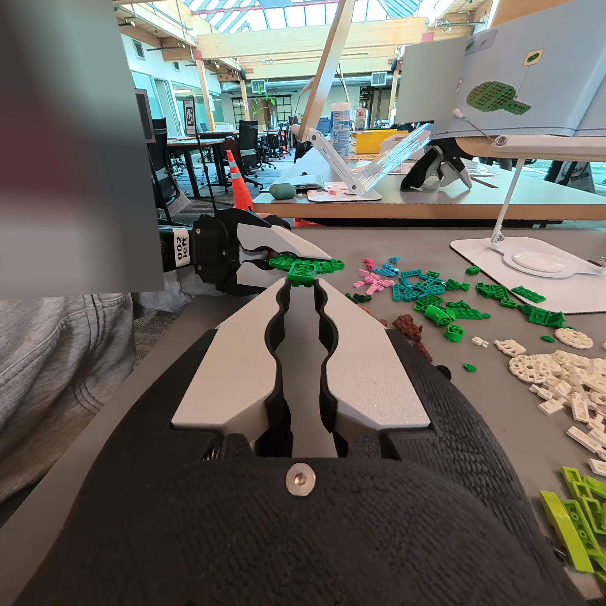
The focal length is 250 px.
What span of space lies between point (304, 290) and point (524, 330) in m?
0.259

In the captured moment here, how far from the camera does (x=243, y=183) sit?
10.084 feet

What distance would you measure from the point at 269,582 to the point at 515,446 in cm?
22.1

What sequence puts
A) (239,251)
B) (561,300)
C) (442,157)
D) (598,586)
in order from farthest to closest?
(442,157)
(561,300)
(239,251)
(598,586)

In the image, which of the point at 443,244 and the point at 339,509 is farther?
the point at 443,244

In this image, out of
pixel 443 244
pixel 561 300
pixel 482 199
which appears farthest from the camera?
pixel 482 199

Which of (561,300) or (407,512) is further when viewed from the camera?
(561,300)

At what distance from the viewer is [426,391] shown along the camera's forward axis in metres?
0.072

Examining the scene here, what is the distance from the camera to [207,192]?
426.1cm

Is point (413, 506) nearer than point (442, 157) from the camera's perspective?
Yes

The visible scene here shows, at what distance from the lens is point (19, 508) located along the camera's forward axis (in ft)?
0.529

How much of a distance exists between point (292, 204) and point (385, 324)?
0.384 m

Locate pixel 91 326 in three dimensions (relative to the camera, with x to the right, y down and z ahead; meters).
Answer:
(-0.239, 0.027, 0.286)

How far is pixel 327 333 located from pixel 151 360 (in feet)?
0.773

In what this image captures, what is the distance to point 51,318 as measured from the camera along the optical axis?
25.1 cm

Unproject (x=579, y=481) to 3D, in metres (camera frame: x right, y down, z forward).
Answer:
(0.173, 0.112, 0.159)

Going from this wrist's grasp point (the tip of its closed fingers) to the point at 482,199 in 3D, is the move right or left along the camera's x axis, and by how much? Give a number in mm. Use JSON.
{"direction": "right", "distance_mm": 386}

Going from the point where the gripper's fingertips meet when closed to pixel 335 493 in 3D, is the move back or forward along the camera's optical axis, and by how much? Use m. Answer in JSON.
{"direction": "back", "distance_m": 0.105}

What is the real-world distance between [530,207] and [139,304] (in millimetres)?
734

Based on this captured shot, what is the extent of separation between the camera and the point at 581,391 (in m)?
0.204

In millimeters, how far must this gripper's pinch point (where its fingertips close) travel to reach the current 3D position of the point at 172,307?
283

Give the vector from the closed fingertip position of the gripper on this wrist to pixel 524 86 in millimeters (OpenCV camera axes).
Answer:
(277, -257, 165)

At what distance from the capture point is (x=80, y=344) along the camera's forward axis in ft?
0.909

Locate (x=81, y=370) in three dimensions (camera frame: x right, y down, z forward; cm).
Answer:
(-25.6, 7.8, 29.4)

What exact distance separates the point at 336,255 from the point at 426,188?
39.9 cm

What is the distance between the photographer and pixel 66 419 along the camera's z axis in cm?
27.0

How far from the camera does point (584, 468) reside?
0.555 feet
